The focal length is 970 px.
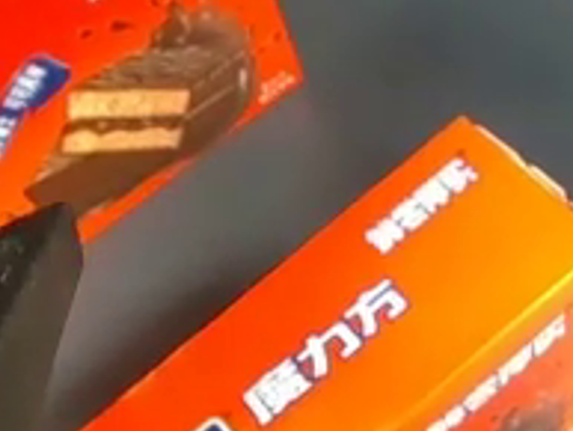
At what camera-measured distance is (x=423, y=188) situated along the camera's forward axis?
0.590ft

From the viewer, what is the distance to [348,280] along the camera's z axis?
175mm

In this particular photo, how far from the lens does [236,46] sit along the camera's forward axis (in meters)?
0.29

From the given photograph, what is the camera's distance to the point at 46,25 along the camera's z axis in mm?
249

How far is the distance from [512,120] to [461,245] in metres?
0.13

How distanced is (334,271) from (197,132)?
5.46 inches

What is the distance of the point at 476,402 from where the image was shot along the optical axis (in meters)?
0.18

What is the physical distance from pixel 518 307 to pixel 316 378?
3.7 cm

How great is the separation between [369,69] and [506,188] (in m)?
0.15

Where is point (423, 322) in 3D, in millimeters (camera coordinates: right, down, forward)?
(24, 19, 168)

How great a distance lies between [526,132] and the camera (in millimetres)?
294

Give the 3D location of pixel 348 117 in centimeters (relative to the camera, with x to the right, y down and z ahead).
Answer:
(2.1, -3.1, 30.9)

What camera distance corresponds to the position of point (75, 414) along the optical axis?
28.3 cm

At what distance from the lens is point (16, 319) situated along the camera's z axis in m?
0.11

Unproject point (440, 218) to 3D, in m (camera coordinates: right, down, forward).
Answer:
(0.029, 0.001, 0.176)

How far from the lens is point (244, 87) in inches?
12.02
